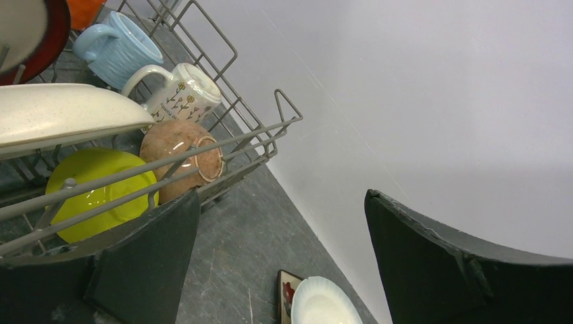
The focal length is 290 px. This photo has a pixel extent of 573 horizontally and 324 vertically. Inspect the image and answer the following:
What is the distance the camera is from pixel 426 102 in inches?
24.80

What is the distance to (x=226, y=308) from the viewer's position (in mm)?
434

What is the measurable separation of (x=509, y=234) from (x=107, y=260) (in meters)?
0.741

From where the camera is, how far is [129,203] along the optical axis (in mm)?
298

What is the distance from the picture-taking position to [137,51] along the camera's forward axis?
1.465 feet

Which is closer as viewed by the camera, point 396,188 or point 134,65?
point 134,65

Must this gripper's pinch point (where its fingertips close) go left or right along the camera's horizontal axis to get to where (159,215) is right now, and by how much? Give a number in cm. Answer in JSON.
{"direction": "left", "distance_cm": 4.4}

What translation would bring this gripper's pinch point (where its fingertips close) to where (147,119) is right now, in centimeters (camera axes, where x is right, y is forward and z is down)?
(-11.1, 8.9, -5.3)

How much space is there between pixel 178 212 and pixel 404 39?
661 mm

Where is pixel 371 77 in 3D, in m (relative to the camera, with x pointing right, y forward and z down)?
(0.198, 0.669, -0.195)

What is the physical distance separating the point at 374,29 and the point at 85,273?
0.716 metres

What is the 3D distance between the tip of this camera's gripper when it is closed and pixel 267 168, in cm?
61.9

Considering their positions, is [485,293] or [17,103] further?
[17,103]

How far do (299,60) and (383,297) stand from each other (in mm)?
625

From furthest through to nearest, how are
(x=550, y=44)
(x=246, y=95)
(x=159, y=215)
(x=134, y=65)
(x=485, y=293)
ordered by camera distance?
(x=246, y=95)
(x=550, y=44)
(x=134, y=65)
(x=159, y=215)
(x=485, y=293)

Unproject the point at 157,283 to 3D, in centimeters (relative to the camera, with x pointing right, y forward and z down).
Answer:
(-4.4, 9.9, 4.1)

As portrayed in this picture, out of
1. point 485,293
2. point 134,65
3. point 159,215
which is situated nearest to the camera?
point 485,293

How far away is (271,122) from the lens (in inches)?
30.75

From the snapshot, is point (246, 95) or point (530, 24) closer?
point (530, 24)

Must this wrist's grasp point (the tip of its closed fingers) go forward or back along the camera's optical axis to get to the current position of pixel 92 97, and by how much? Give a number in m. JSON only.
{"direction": "forward", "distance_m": 0.049}

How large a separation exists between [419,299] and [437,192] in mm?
626

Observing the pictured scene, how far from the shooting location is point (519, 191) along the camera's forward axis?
0.583 m

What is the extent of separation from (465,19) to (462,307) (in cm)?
68.6

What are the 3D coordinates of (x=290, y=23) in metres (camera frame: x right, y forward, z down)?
(0.015, 0.727, -0.348)

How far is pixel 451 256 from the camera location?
2.87 inches

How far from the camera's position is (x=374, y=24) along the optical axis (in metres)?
0.652

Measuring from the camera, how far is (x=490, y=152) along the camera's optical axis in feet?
1.950
